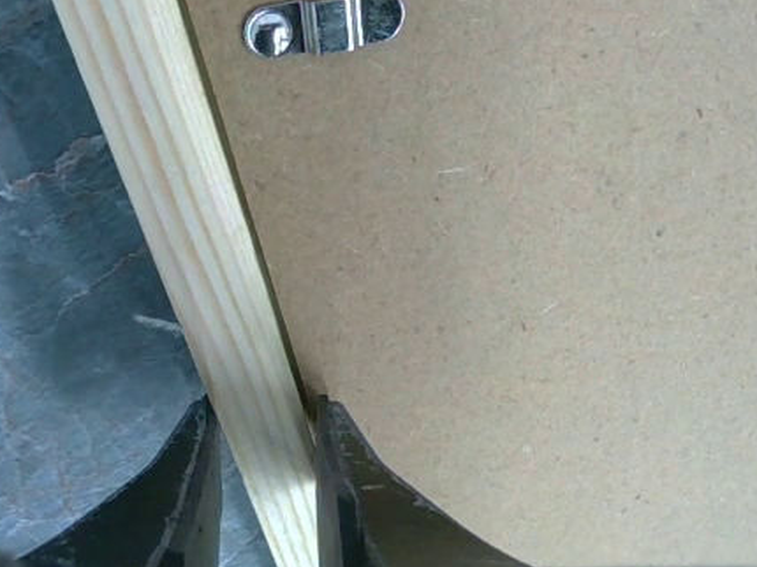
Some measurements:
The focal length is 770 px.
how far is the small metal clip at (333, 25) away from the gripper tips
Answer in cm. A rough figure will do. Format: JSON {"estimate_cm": 7}
